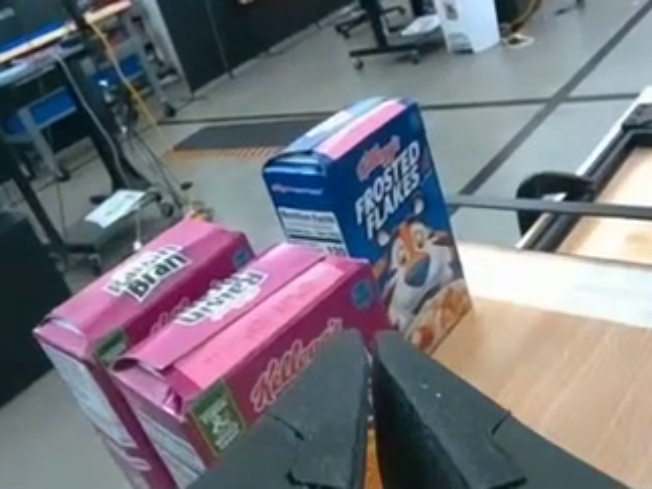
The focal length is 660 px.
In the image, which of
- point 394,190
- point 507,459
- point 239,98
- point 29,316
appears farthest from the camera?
point 239,98

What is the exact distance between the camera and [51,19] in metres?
3.026

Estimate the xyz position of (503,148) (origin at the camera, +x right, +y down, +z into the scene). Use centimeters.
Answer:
(78.9, -42.8, 294.0)

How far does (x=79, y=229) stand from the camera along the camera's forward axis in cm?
328.9

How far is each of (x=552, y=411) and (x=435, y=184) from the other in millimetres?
118

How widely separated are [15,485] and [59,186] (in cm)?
262.7

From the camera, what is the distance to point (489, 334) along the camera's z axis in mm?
336

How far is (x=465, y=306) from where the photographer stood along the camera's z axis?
354 millimetres

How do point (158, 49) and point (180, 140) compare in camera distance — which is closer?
point (180, 140)

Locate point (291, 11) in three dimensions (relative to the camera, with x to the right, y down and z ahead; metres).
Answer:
(-0.311, -2.078, 5.818)

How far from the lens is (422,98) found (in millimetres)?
3845

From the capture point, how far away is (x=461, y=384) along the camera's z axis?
84 mm

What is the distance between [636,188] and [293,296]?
60.5 centimetres

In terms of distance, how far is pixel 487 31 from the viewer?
4192mm

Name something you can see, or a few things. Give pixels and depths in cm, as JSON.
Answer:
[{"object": "blue box", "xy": [376, 207], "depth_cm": 29.5}]

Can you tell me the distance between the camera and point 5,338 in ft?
7.682

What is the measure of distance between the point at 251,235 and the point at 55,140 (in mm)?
2227

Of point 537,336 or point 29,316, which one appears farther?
point 29,316
